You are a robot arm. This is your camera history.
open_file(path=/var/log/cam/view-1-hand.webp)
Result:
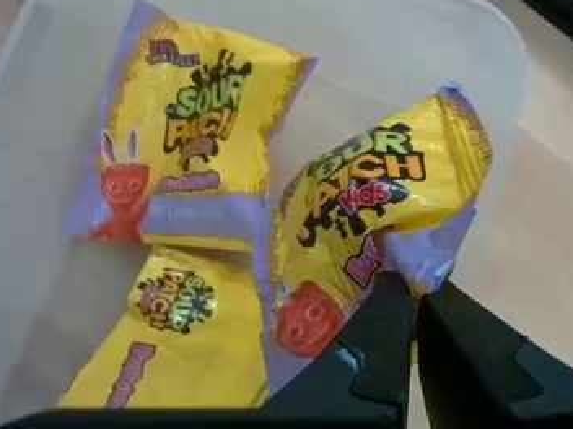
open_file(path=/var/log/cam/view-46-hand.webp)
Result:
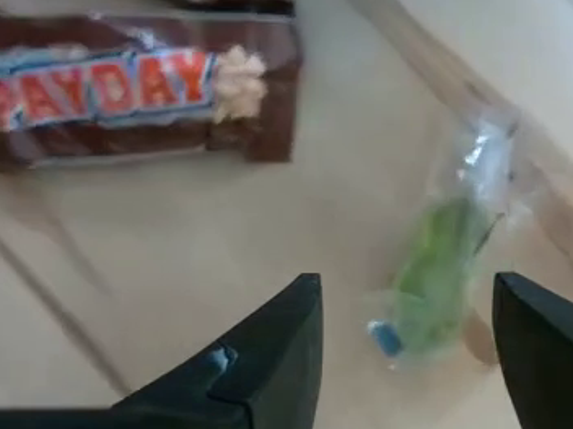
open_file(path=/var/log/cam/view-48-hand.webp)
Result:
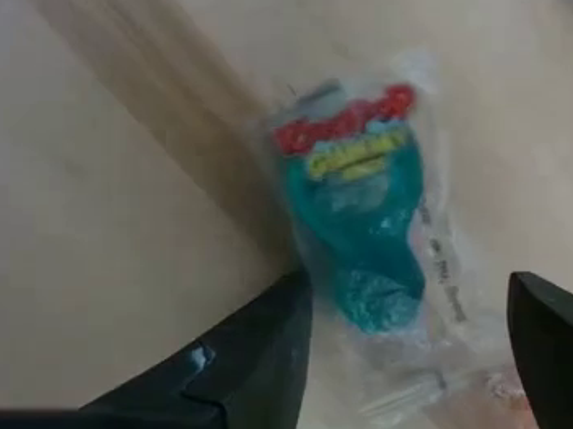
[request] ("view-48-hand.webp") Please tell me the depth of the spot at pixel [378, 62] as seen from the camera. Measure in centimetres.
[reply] 10.7
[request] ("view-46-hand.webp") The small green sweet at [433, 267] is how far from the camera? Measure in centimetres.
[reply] 14.6
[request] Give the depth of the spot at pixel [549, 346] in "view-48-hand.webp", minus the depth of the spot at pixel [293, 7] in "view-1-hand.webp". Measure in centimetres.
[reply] -12.8
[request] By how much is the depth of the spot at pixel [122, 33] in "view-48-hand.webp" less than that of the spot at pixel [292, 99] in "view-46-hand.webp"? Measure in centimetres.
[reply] 4.9
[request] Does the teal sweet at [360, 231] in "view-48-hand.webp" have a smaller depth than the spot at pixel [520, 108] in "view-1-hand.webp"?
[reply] Yes
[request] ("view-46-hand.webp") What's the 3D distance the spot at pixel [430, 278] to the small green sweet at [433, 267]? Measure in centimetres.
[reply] 0.3
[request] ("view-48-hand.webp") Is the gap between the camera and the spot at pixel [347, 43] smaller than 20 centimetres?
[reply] Yes
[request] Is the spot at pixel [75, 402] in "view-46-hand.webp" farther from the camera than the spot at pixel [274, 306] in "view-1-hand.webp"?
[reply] Yes
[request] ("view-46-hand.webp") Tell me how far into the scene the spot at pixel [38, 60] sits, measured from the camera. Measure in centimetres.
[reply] 13.6
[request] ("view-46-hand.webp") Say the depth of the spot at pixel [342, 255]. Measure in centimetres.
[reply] 15.1
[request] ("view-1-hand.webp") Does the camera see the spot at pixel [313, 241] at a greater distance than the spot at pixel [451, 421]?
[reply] Yes
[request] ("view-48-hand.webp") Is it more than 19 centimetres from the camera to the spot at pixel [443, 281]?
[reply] No
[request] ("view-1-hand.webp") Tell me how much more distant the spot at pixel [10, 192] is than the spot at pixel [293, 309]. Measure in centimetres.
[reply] 7.4
